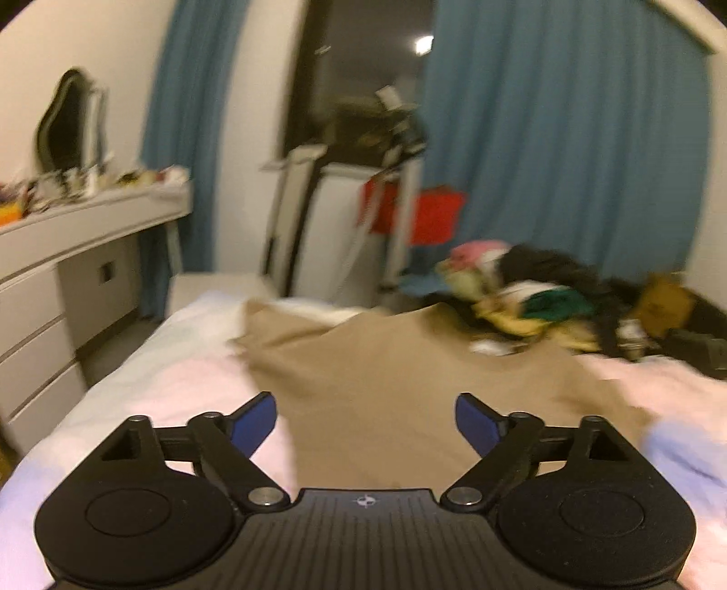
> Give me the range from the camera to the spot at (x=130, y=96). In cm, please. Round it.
128 centimeters
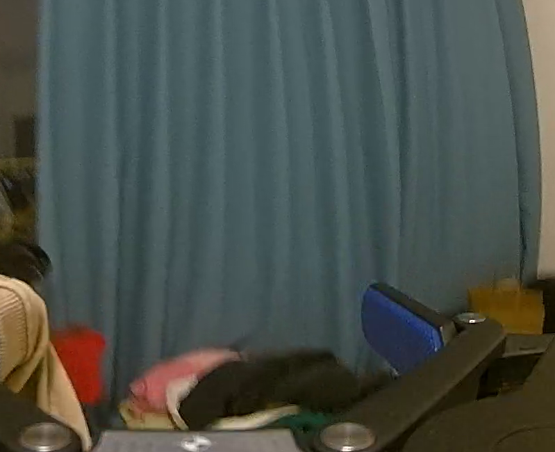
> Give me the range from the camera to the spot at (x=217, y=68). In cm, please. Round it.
149 centimeters
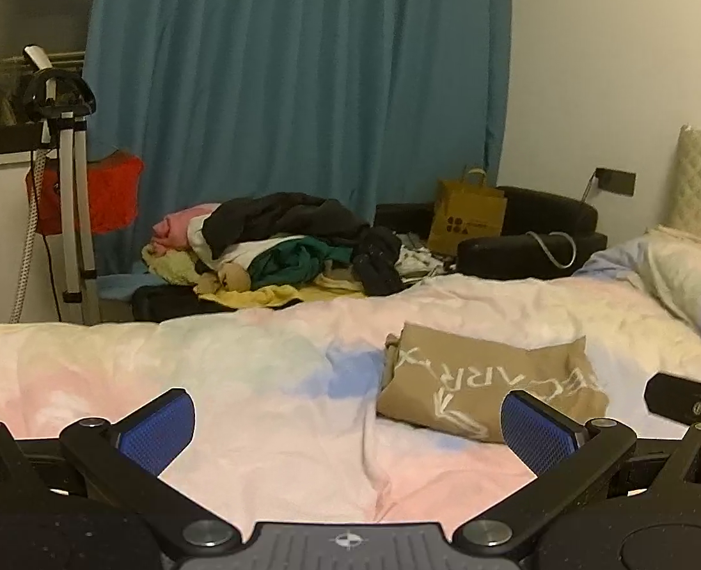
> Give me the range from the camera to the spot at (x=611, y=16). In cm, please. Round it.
145 centimeters
